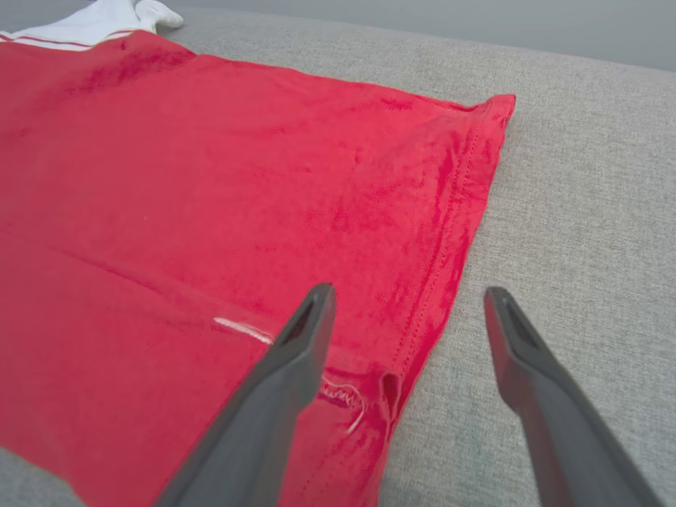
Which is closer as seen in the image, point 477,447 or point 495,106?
point 477,447

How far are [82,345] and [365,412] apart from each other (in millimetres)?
125

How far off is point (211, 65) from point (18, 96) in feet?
0.409

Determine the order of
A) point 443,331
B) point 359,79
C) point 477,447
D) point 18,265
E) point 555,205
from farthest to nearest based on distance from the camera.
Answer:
point 359,79 → point 18,265 → point 555,205 → point 443,331 → point 477,447

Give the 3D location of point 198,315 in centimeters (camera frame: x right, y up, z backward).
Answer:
(-5.9, -2.6, -17.1)

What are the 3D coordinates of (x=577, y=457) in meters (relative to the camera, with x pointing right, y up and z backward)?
(0.040, -0.034, -0.057)

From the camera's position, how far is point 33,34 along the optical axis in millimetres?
303

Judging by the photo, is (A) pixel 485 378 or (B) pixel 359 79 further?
(B) pixel 359 79

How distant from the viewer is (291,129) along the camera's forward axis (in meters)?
0.221

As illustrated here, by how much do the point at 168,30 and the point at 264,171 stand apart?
0.625 feet

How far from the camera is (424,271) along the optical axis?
0.162m

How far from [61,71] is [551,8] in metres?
0.404

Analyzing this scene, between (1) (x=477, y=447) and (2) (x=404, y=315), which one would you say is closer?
(1) (x=477, y=447)

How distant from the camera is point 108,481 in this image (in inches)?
5.74

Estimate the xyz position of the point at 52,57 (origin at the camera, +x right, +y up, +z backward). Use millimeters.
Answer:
(-195, 135, -283)

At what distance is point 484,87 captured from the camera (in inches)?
8.91

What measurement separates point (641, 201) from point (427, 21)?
12.70 inches

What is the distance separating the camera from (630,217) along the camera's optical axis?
6.36 inches

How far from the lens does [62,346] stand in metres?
0.176

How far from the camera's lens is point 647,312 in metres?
0.138

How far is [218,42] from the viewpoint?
289 mm

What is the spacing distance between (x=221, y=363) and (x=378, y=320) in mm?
65

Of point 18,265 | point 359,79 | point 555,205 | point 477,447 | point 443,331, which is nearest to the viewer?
point 477,447
